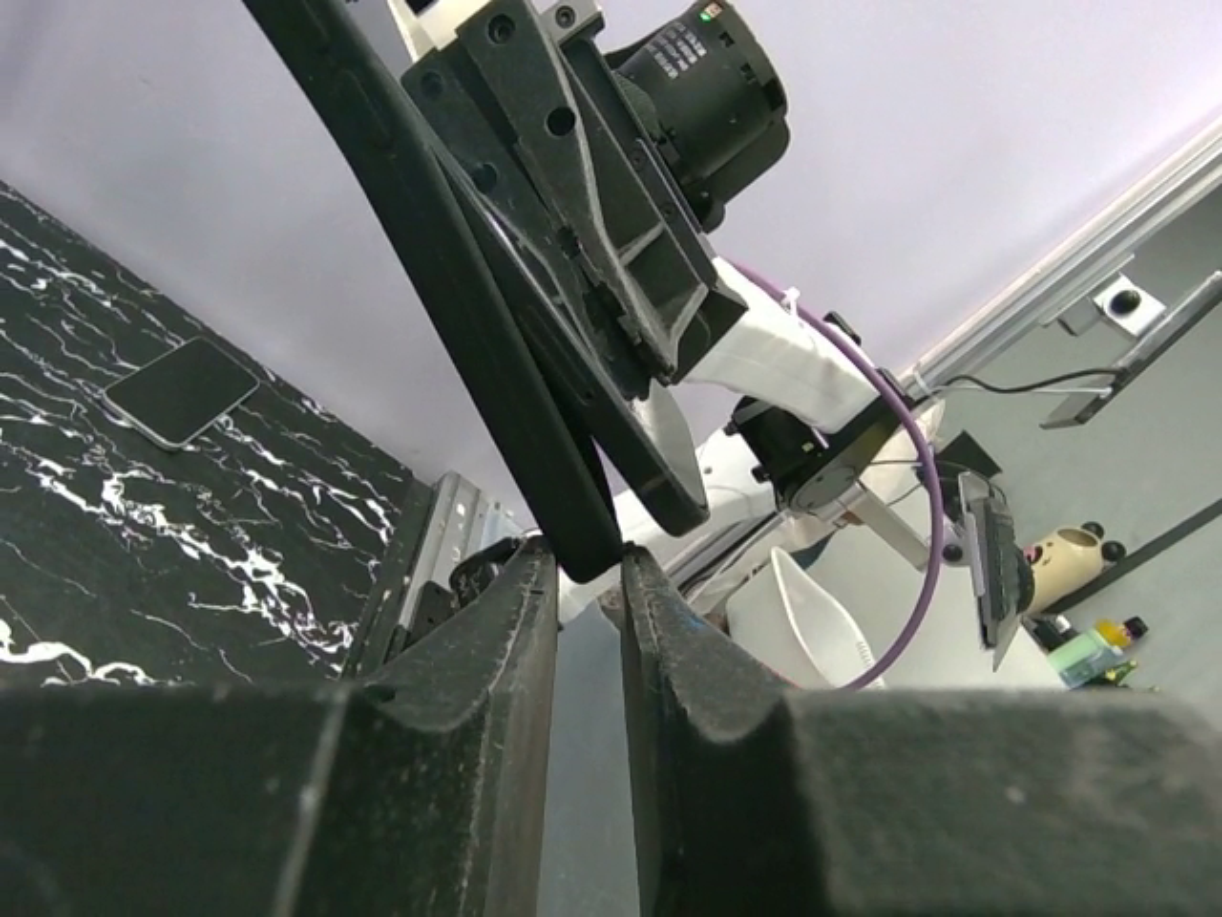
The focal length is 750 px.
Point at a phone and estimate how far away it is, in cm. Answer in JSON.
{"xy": [176, 396], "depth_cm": 64.2}
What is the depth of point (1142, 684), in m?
2.359
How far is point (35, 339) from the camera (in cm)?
57.6
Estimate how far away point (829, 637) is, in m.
1.407
